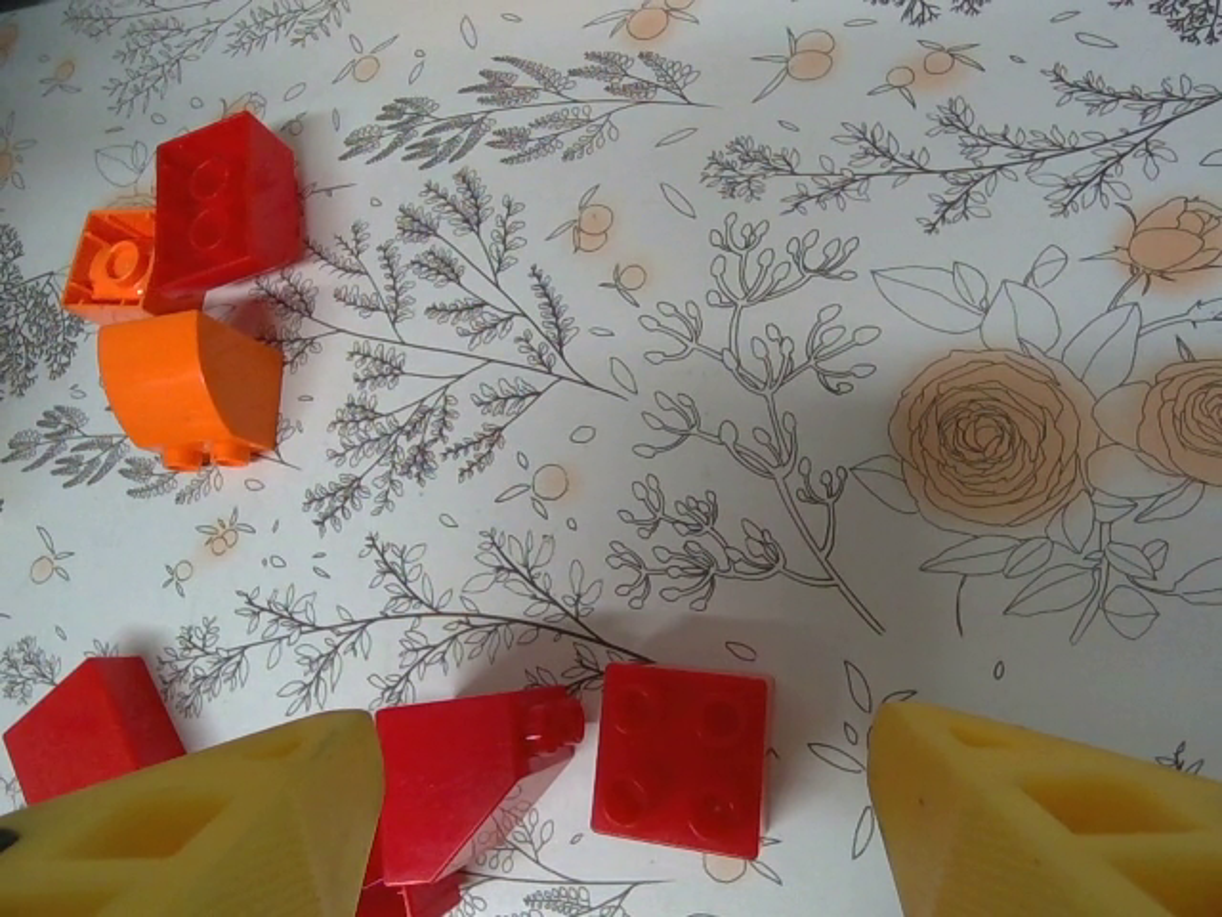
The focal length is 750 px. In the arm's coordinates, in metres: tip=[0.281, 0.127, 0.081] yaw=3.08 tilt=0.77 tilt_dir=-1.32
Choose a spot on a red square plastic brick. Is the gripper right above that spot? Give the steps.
Red square plastic brick: pixel (684, 734)
Spot straight below the gripper: (698, 720)
Offset right in the image ~ -0.003 m
Offset up in the image ~ -0.003 m
Image right, in the arm's axes = (cos(yaw), sin(yaw)) = (cos(3.08), sin(3.08)) = (-0.998, 0.062)
Image up, in the arm's axes = (-sin(yaw), cos(yaw)) = (-0.062, -0.998)
Move = offset right * image right + offset up * image up = -0.003 * (-0.998, 0.062) + (-0.003) * (-0.062, -0.998) = (0.003, 0.003) m
New position = tip + move = (0.281, 0.127) + (0.003, 0.003) = (0.284, 0.130) m
Distance to move = sqrt(0.003**2 + 0.003**2) = 0.004 m
Lined up (within 0.02 m)? 0.004 < 0.02, so yes
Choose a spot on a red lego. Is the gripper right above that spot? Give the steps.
Red lego: pixel (226, 180)
Spot straight below the gripper: (698, 720)
Offset right in the image ~ -0.123 m
Offset up in the image ~ 0.140 m
Image right, in the arm's axes = (cos(yaw), sin(yaw)) = (cos(3.08), sin(3.08)) = (-0.998, 0.062)
Image up, in the arm's axes = (-sin(yaw), cos(yaw)) = (-0.062, -0.998)
Move = offset right * image right + offset up * image up = -0.123 * (-0.998, 0.062) + 0.140 * (-0.062, -0.998) = (0.114, -0.147) m
New position = tip + move = (0.281, 0.127) + (0.114, -0.147) = (0.395, -0.020) m
Distance to move = sqrt(0.114**2 + (-0.147)**2) = 0.186 m
Lined up (within 0.02 m)? 0.186 >= 0.02, so no
